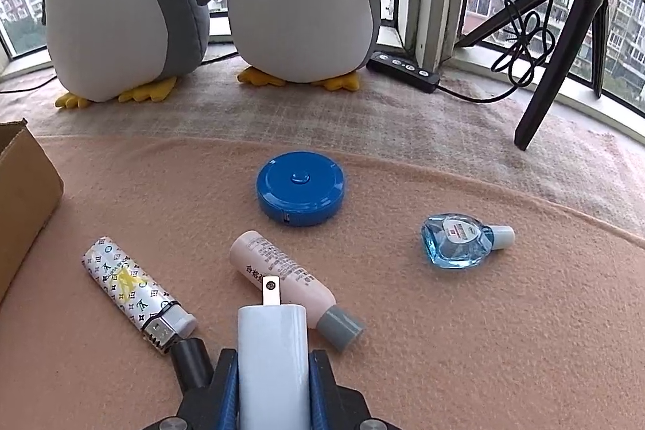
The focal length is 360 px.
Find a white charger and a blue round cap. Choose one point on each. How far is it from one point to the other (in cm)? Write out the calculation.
White charger: pixel (272, 329), depth ≈ 11.3 cm
Blue round cap: pixel (300, 186), depth ≈ 19.0 cm
Difference across the image ≈ 6.6 cm
Depth difference = 19.0 - 11.3 = 7.7 cm
Straight-line distance = √(difference across the image² + depth difference²) = √(6.6² + 7.7²) = 10.1 cm
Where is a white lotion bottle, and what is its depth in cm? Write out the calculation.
Pixel: (256, 256)
Opposite edges: (235, 241), (355, 337)
Span in pixels = √((355 - 235)² + (337 - 241)²) = 154 px
Real span ≈ 7.0 cm
Distance = focal length · real span / span in pixels = 360 · 7.0 / 154 = 16.4 cm
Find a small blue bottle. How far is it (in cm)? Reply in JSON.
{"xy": [457, 241], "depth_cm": 15.8}
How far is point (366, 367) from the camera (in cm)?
14.9
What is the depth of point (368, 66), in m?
0.287
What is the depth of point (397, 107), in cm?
24.9
